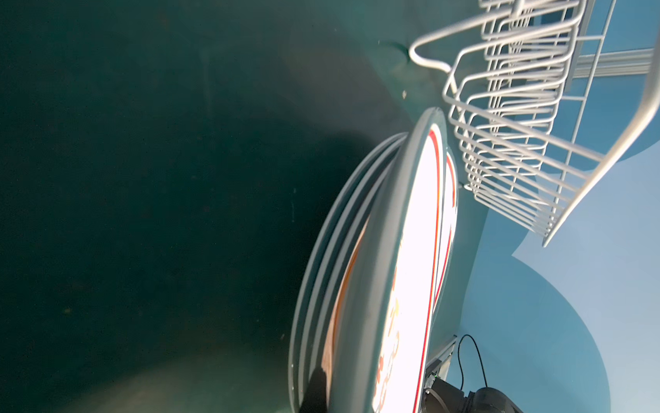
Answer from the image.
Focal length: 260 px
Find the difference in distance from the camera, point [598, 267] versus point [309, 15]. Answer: 478 mm
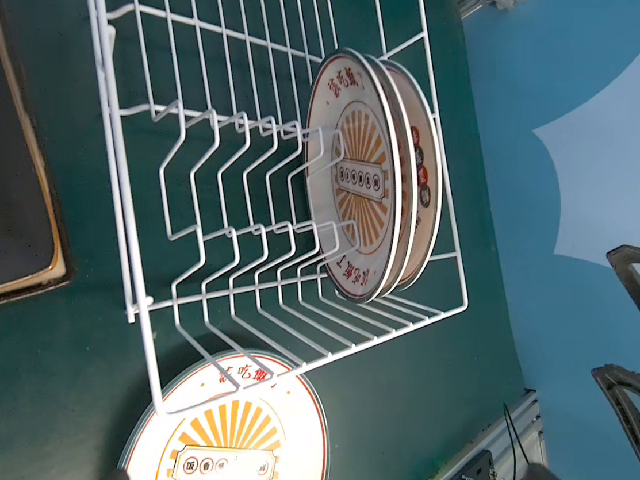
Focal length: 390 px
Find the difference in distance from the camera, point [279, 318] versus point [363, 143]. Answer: 63 mm
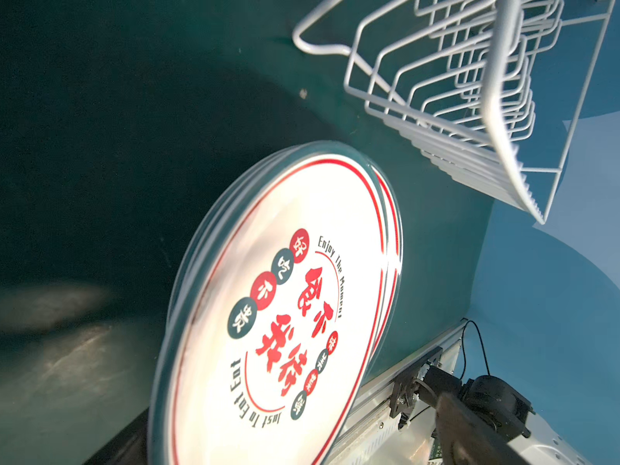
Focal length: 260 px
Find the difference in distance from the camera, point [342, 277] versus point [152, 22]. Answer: 90 mm
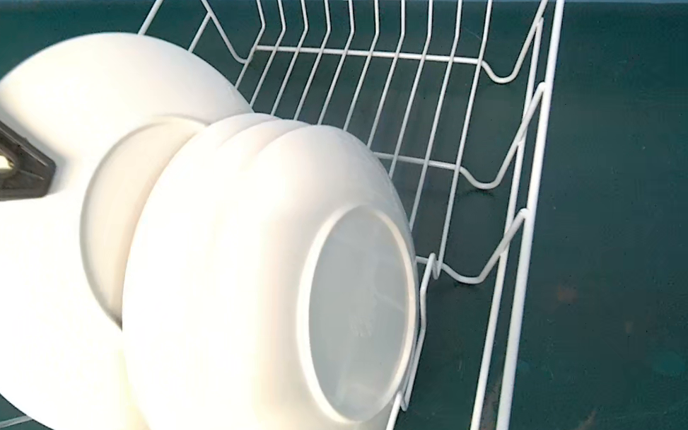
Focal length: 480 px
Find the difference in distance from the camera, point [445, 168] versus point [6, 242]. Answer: 230 mm
